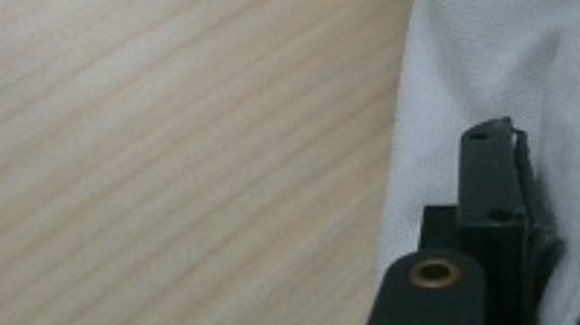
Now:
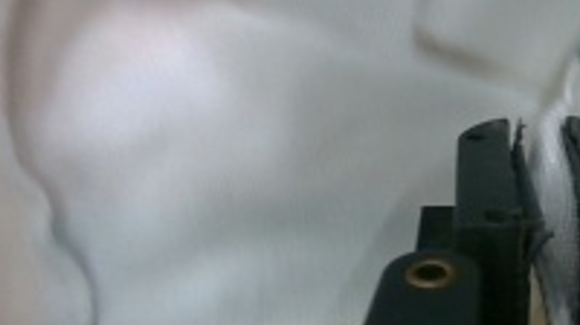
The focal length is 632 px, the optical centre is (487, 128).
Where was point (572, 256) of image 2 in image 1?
moved
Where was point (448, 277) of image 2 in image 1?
on the gripper
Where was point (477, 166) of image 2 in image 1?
on the gripper
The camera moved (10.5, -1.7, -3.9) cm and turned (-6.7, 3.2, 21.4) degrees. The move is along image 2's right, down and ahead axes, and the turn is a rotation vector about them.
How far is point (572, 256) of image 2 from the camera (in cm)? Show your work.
In image 1: it moved, so can't triangulate
Depth: about 8.7 cm
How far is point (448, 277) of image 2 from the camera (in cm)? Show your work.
In image 1: it moves with the camera, so can't triangulate
Depth: about 7.1 cm
